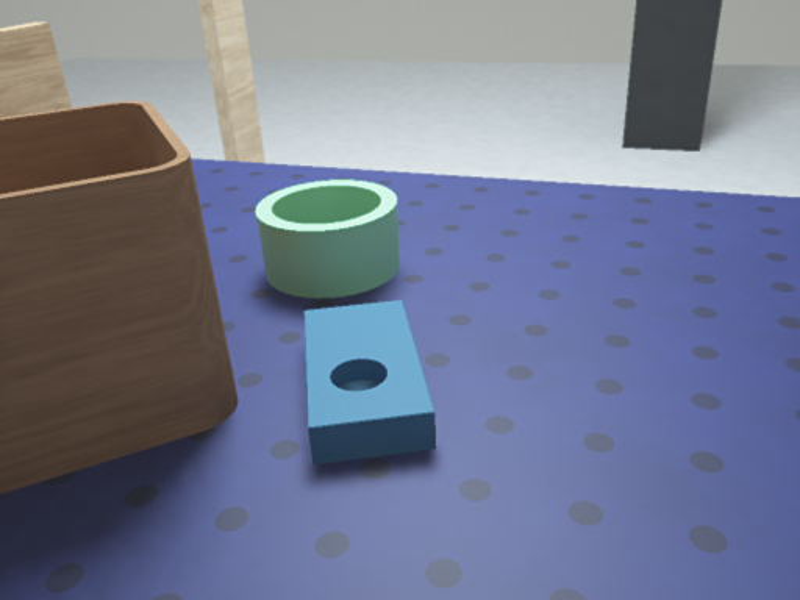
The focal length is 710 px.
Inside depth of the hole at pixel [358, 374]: 1.3 cm
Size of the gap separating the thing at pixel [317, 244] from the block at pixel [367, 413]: 5.3 cm
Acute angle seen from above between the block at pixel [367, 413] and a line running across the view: 82 degrees
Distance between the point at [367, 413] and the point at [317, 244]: 16.0 cm
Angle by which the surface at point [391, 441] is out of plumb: 0 degrees
